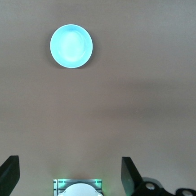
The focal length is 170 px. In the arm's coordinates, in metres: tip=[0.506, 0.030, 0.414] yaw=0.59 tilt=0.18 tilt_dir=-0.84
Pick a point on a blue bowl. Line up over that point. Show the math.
Blue bowl: pixel (71, 46)
Spot straight below the gripper: (75, 77)
Offset right in the image: about -0.010 m
Offset up in the image: about 0.097 m
Image right, in the arm's axes = (cos(yaw), sin(yaw)) = (cos(0.59), sin(0.59)) = (0.831, 0.556)
Image up, in the arm's axes = (-sin(yaw), cos(yaw)) = (-0.556, 0.831)
Move = offset right * image right + offset up * image up = -0.010 * (0.831, 0.556) + 0.097 * (-0.556, 0.831) = (-0.062, 0.075) m
Target = tip + move = (0.506, 0.030) + (-0.062, 0.075) = (0.444, 0.105) m
Length of the move = sqrt((-0.062)^2 + 0.075^2) = 0.097 m
Lined up already (within 0.02 m)? 0.097 >= 0.02, so no
